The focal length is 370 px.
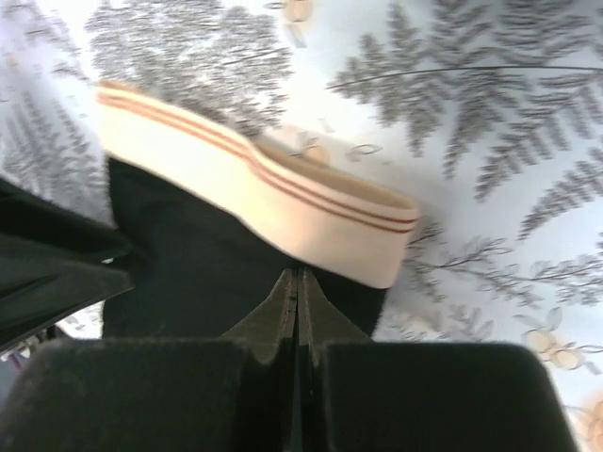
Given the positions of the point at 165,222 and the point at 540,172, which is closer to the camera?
the point at 540,172

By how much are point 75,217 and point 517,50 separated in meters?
0.22

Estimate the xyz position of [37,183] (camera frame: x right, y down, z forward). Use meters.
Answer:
(-0.193, -0.034, 0.267)

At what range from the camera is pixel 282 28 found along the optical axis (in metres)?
0.13

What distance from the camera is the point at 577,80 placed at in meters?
0.10

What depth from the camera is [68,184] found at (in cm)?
24.6

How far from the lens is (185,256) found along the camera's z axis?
0.655ft

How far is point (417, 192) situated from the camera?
0.13 metres

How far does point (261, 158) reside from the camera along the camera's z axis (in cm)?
14.5

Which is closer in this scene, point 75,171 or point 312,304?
point 312,304

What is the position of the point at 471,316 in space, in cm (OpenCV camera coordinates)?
(6.4, 3.3, 13.9)

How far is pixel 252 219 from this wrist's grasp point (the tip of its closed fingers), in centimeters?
3.2

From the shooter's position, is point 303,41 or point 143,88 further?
point 143,88

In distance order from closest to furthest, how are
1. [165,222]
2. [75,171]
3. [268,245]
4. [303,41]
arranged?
[303,41], [268,245], [165,222], [75,171]

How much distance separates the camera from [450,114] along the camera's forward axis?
0.383ft

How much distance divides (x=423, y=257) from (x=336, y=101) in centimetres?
6.6

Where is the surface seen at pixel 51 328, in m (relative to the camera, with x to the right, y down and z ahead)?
(-0.255, 0.100, 0.373)

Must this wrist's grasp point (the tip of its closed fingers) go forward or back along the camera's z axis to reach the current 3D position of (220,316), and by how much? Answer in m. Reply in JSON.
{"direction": "forward", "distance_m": 0.053}

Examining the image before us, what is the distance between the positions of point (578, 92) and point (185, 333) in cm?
21.8

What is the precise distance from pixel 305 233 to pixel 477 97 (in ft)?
0.24

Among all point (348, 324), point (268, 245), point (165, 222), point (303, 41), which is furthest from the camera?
point (165, 222)

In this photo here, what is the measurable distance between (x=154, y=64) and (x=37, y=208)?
102 mm

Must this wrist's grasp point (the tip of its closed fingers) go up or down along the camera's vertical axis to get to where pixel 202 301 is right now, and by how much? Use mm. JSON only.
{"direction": "down", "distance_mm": 21}

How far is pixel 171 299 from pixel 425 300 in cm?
14.7

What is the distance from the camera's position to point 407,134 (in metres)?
0.12

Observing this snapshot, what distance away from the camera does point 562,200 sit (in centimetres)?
11.0

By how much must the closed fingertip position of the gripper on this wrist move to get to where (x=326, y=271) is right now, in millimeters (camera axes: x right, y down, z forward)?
(11, -2, 2)
